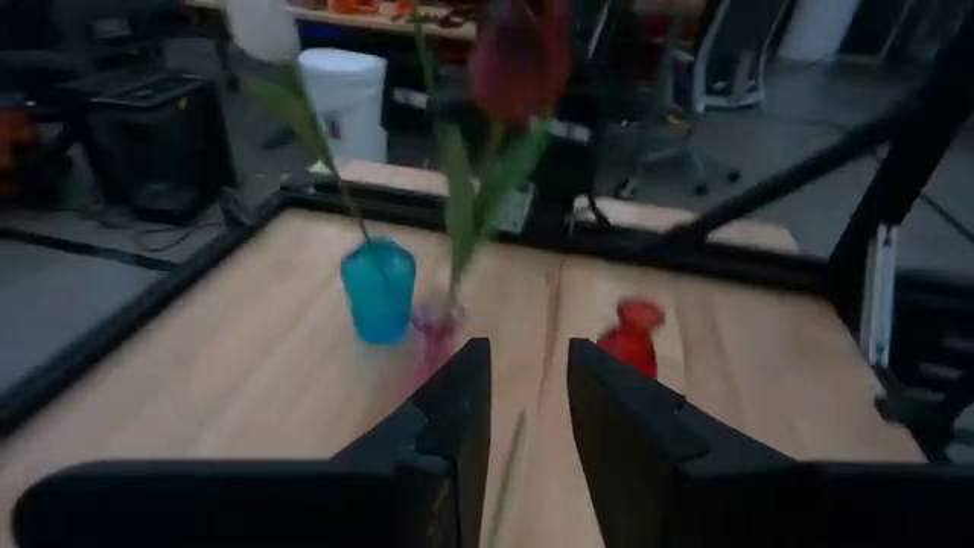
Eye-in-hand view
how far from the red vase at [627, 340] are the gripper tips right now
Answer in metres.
My estimate: 0.296 metres.

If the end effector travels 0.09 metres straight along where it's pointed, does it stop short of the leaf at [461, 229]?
Yep

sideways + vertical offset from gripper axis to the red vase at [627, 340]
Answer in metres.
It's 0.097 metres to the right and 0.122 metres down in the gripper's frame.

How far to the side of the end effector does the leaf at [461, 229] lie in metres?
About 0.024 metres to the left.

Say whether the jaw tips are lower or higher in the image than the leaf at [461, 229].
The jaw tips are lower in the image.

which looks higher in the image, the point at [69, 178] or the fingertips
In the image, the point at [69, 178] appears higher than the fingertips.

